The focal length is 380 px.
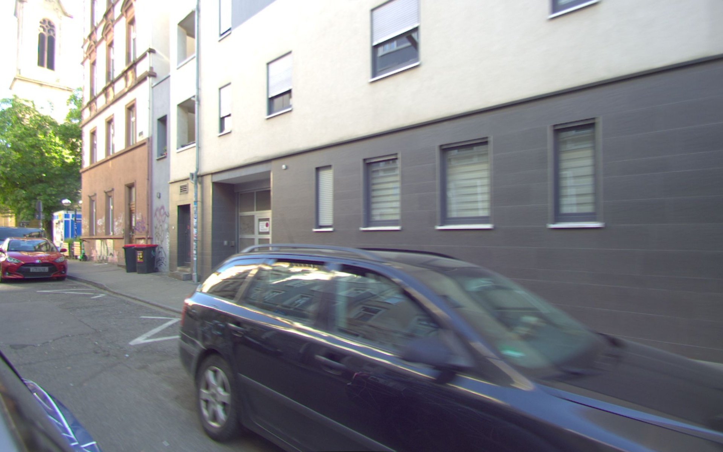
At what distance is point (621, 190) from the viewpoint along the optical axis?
4.62m

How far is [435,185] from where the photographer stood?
6363mm

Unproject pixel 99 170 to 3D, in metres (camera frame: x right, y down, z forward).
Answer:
(-13.30, -2.75, 19.53)

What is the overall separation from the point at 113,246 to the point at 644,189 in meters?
20.1

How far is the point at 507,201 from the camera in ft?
18.2

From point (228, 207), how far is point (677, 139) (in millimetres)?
10864

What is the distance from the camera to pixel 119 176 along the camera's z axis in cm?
1737

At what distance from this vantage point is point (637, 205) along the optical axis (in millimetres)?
4534

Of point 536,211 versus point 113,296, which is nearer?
point 536,211

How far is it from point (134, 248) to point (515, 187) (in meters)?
13.5

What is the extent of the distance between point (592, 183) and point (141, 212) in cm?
1584

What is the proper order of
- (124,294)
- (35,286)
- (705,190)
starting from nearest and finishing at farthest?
(705,190)
(124,294)
(35,286)

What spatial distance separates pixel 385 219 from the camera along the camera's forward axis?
724 centimetres

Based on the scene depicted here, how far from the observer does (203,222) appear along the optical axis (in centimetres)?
1181

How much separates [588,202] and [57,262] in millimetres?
15580

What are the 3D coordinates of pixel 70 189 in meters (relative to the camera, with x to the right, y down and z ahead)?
(-22.72, -2.71, 29.88)

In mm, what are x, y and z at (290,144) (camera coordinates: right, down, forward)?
(-1577, -1879, 9068)

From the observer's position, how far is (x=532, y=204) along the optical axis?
17.5 ft

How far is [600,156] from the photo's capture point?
489 centimetres

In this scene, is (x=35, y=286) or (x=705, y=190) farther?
(x=35, y=286)

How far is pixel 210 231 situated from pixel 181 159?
3.23m

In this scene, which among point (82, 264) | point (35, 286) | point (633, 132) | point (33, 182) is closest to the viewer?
point (633, 132)

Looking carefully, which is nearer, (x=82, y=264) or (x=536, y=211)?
(x=536, y=211)
